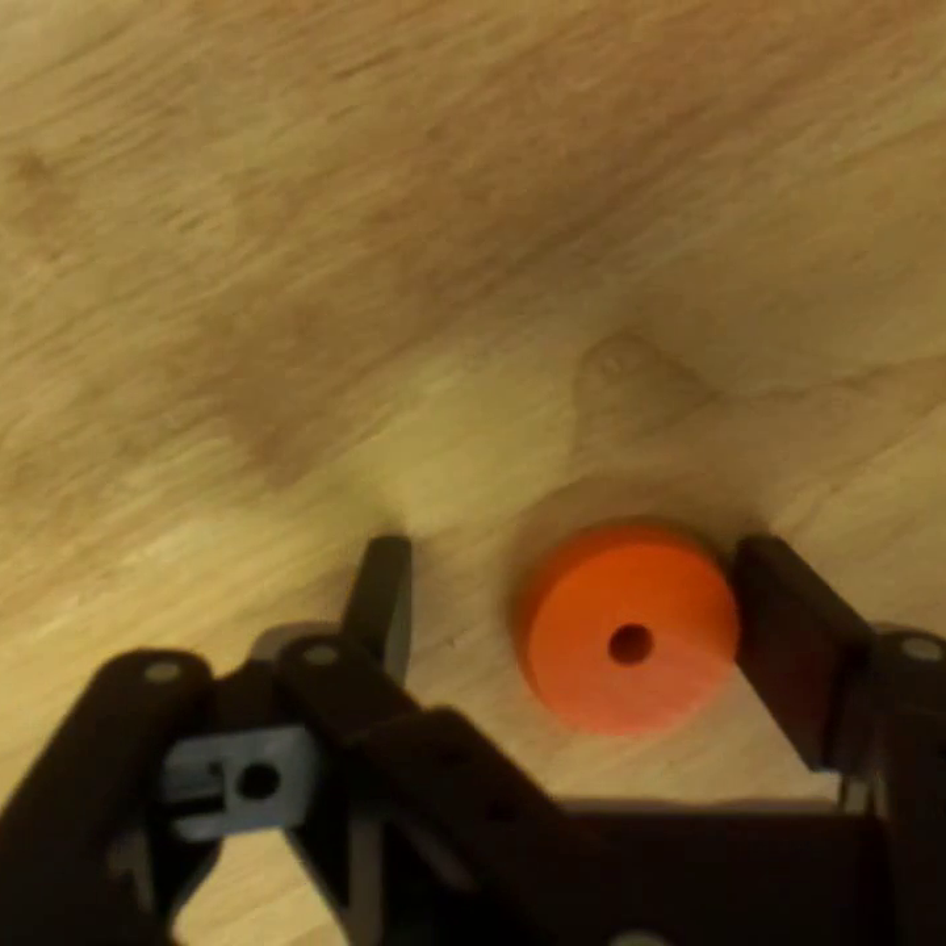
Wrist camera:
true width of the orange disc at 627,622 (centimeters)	3.6
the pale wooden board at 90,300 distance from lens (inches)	5.9
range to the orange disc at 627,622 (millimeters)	159
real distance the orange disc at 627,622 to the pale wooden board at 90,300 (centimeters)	10.1
